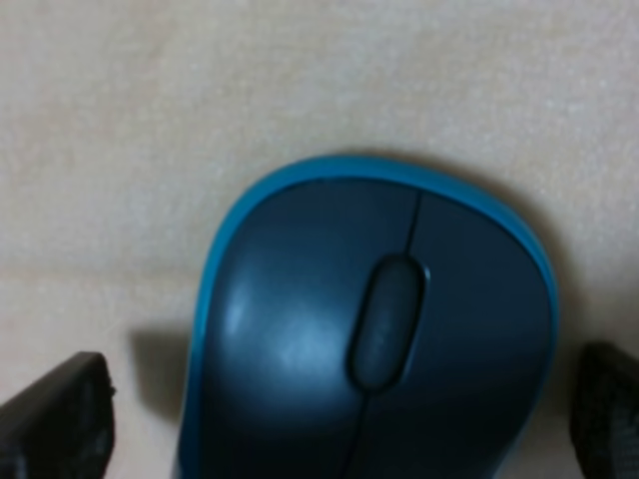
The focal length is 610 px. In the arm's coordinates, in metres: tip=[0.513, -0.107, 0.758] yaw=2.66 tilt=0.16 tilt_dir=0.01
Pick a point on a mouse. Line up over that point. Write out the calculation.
Mouse: pixel (373, 339)
Where the gripper would land: (333, 392)
Offset right in the picture: about 0.008 m
Offset up in the picture: about 0.024 m
Picture right, in the arm's axes = (cos(yaw), sin(yaw)) = (cos(2.66), sin(2.66)) = (-0.886, 0.463)
Picture up, in the arm's axes = (-sin(yaw), cos(yaw)) = (-0.463, -0.886)
Move = offset right * picture right + offset up * picture up = 0.008 * (-0.886, 0.463) + 0.024 * (-0.463, -0.886) = (-0.018, -0.018) m
Target = tip + move = (0.513, -0.107) + (-0.018, -0.018) = (0.495, -0.125) m
Distance to move = sqrt((-0.018)^2 + (-0.018)^2) = 0.025 m
Lined up before moving (within 0.02 m)? 0.025 >= 0.02, so no
